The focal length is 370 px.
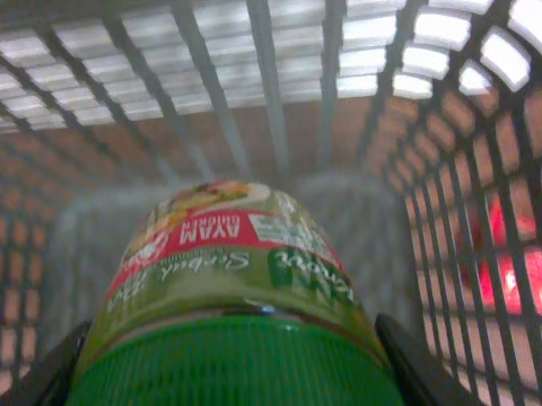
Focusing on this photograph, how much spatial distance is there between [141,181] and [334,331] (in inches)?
12.74

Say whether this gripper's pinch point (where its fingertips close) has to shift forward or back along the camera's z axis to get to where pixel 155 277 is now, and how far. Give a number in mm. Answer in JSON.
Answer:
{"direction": "back", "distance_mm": 21}

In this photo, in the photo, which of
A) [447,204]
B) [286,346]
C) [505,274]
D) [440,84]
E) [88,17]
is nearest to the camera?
[286,346]

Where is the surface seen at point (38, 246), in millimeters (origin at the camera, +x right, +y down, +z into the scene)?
(-233, 44, 348)

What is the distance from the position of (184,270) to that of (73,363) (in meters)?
0.03

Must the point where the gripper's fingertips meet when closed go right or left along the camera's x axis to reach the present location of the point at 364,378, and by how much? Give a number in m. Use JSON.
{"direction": "right", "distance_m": 0.024}

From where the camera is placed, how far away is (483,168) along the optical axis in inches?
8.57

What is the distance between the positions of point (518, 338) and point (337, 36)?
0.18 m

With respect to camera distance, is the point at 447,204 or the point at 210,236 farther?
the point at 447,204

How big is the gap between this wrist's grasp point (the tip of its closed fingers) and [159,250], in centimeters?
3.3

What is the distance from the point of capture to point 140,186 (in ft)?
1.20

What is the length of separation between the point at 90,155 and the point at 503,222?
299 millimetres

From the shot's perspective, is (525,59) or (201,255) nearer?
(201,255)

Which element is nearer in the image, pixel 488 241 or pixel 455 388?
pixel 455 388

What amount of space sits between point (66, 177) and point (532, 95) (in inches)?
13.70

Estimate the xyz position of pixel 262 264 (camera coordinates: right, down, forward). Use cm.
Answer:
(-0.2, 1.2, 7.4)

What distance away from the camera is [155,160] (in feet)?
1.05

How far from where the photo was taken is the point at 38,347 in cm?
33.8

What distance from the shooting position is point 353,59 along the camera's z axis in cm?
22.0

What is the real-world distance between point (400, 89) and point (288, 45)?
82 mm

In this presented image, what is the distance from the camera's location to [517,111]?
0.18m

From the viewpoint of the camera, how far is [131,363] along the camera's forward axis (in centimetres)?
6.0

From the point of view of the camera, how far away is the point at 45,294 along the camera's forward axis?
0.35 meters

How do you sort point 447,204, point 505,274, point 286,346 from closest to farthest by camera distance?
point 286,346 → point 505,274 → point 447,204

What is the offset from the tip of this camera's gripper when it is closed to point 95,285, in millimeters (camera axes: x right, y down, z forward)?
(-172, 50, 265)

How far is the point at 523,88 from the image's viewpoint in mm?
179

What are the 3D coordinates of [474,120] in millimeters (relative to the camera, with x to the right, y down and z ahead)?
(116, -48, 218)
